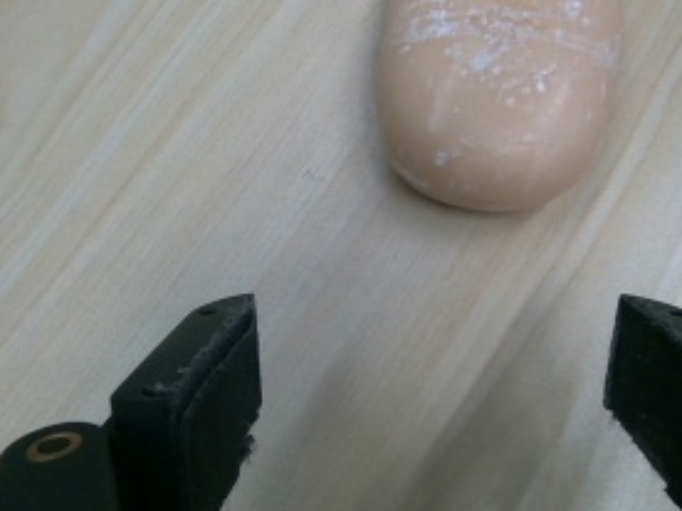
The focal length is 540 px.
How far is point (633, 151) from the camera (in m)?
0.14
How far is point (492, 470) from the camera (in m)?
0.13
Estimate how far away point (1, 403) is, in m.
0.13
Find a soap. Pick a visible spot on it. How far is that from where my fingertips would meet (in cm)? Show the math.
Where the fingertips would meet: at (433, 332), depth ≈ 11.4 cm
Soap: at (495, 67), depth ≈ 11.8 cm
Ahead = object depth - fingertip depth = 11.8 - 11.4 = 0.4 cm
Right of the fingertips ≈ 1.4 cm
Down from the fingertips ≈ -5.8 cm
Straight-line distance = √(ahead² + right² + down²) = √(0.4² + 1.4² + (-5.8)²) = 6.0 cm
